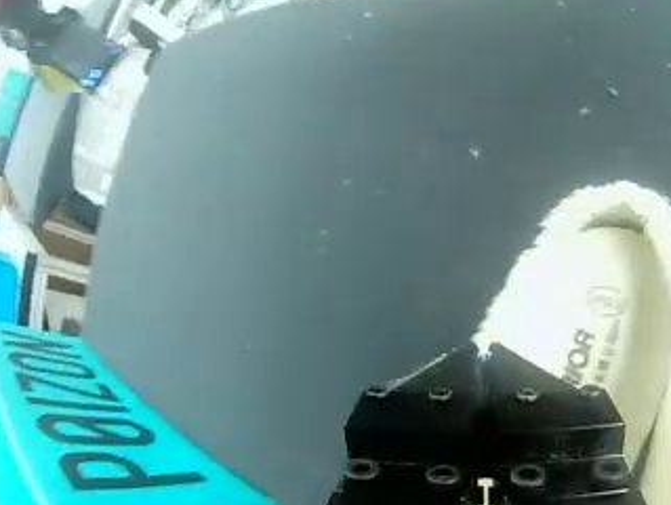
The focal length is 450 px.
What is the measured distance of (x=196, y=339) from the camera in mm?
338

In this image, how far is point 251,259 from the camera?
31.2cm

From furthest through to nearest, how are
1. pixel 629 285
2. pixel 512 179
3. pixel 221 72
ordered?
pixel 221 72 > pixel 512 179 > pixel 629 285

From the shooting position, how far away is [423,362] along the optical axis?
219 millimetres

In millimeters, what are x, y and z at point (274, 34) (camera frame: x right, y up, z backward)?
(-65, 186, -361)

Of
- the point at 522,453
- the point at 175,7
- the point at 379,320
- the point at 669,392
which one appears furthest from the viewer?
the point at 175,7

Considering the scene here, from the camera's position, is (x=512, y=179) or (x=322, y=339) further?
(x=322, y=339)

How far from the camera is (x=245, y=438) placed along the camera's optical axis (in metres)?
0.29

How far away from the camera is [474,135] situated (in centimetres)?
22.2

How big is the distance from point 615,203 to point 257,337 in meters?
0.23

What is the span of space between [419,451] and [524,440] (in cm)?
2.0

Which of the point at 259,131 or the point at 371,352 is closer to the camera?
the point at 371,352

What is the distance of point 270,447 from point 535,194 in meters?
0.23

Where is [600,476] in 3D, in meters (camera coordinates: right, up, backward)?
(0.042, -0.042, -0.061)

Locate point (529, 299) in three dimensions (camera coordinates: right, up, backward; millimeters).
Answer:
(63, -17, -136)

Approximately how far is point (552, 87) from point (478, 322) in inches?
5.05

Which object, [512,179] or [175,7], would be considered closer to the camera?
[512,179]

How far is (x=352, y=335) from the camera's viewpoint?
249mm

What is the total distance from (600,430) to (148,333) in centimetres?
39.6

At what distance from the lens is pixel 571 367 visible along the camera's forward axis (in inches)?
5.74

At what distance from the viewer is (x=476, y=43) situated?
232mm

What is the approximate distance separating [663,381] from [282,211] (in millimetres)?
246

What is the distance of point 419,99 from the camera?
0.25 m
